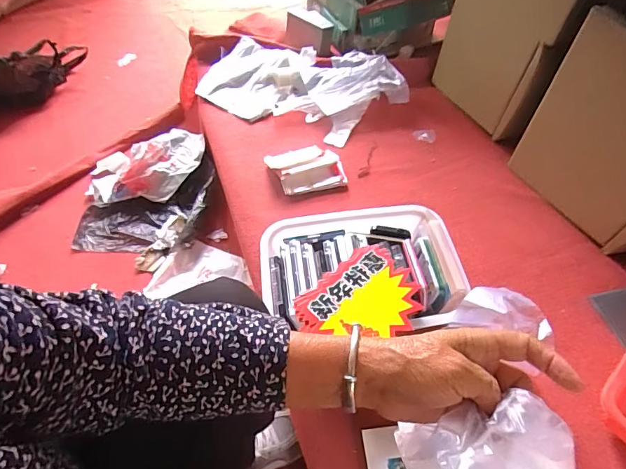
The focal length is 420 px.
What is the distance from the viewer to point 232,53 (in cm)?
107.8

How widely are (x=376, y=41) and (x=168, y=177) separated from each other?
67.5cm

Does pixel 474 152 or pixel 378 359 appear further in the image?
pixel 474 152

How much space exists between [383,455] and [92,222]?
0.853m

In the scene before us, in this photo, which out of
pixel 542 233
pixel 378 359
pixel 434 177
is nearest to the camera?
pixel 378 359

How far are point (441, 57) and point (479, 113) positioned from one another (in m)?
0.175

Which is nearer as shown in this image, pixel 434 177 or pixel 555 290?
pixel 555 290

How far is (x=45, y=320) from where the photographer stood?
25.9 centimetres

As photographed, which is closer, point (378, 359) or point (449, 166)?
point (378, 359)

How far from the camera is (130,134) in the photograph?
3.937ft

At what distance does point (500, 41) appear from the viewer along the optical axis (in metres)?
0.897

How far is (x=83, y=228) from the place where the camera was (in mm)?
1019

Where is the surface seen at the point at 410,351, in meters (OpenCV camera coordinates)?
(0.066, 0.079, 0.288)

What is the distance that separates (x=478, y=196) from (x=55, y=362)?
2.450ft

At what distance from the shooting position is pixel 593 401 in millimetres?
571

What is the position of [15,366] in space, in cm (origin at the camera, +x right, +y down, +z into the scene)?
(-16.2, 7.2, 23.0)

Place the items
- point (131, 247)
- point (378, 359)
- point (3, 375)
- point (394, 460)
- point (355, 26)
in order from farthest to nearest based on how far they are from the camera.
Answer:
point (355, 26), point (131, 247), point (394, 460), point (378, 359), point (3, 375)

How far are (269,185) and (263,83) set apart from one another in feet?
1.106

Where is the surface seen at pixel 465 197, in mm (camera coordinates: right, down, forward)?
(292, -71, 813)

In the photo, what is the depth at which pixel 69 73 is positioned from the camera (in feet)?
4.679

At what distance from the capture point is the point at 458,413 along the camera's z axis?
285 millimetres

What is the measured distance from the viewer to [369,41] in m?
1.170

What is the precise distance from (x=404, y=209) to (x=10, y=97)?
4.226ft
